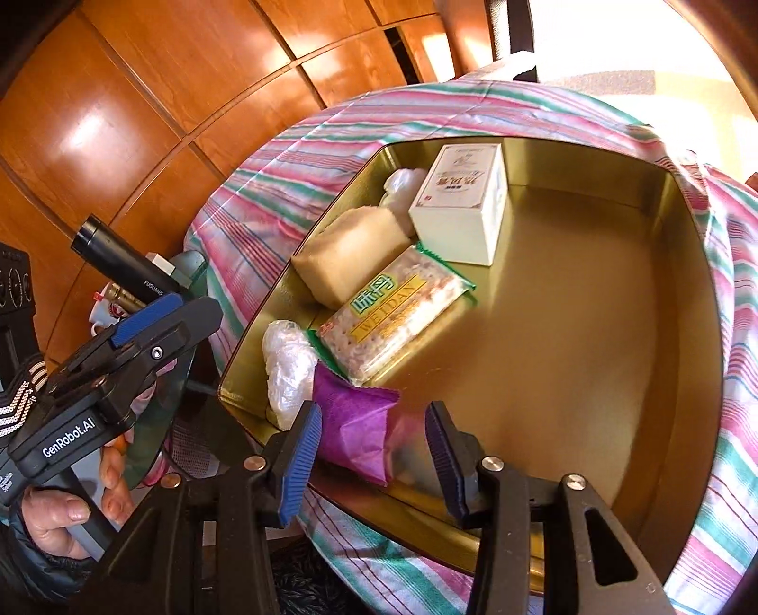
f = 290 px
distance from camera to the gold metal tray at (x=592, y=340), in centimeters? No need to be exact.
Around 14 centimeters.
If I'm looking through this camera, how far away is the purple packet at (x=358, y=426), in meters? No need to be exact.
Around 0.14 meters.
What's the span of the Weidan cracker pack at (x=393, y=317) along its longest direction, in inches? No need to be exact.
Around 4 inches.
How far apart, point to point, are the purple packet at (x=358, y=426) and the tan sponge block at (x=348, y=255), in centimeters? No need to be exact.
Around 11 centimeters.
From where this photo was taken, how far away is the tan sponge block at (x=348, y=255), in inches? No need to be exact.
Around 8 inches.
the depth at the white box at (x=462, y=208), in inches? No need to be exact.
Around 6 inches.
